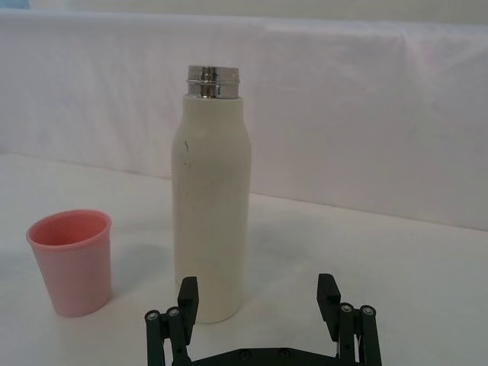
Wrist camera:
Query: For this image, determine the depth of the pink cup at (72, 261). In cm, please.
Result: I'd estimate 25.0 cm.
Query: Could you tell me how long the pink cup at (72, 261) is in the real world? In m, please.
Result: close to 0.100 m
